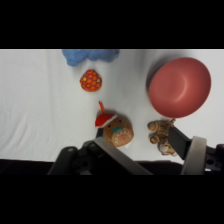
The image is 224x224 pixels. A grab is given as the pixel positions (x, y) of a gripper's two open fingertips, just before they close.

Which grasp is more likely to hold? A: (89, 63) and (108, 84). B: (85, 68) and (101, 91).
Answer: B

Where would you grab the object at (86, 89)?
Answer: [[85, 67], [96, 93]]

